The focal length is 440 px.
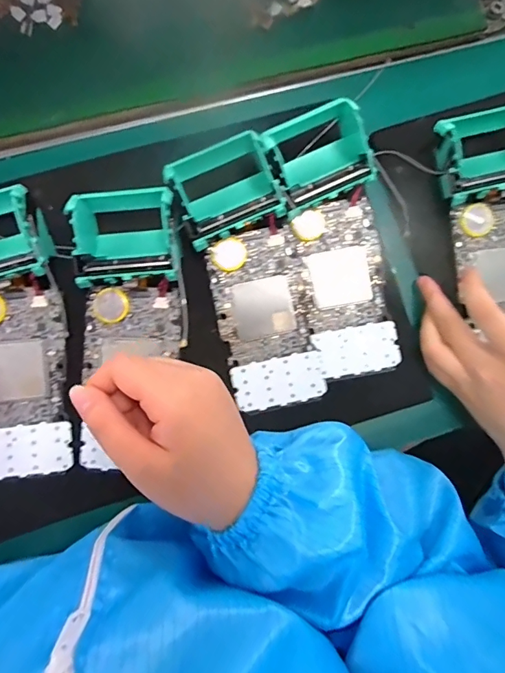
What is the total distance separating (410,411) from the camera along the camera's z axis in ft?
1.139

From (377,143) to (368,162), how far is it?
55 millimetres

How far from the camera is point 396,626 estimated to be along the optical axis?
0.231 meters

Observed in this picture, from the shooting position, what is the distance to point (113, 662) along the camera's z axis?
194 mm

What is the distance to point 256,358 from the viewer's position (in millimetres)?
327

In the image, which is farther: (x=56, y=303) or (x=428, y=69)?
(x=428, y=69)

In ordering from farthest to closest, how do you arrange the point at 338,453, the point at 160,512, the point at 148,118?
the point at 148,118 > the point at 160,512 > the point at 338,453

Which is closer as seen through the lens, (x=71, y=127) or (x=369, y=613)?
(x=369, y=613)

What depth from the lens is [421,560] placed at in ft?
0.890

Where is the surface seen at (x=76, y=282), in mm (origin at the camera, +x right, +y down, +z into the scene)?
(-120, -37, 300)

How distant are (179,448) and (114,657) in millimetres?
88

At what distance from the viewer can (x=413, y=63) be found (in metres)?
0.360

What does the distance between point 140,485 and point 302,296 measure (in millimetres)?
173

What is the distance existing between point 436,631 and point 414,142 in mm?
329

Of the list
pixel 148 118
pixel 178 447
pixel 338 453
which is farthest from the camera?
pixel 148 118

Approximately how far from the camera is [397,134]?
35.2 centimetres

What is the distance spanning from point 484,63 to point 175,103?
0.879 ft

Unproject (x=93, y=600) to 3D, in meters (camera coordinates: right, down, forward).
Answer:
(-0.077, 0.127, 0.222)

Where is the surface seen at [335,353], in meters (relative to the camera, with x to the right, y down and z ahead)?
(0.062, 0.012, 0.332)

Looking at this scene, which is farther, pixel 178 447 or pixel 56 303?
pixel 56 303

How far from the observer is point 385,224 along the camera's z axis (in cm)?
35.1

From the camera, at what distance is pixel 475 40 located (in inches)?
14.30

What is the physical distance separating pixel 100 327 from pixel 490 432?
11.33 inches
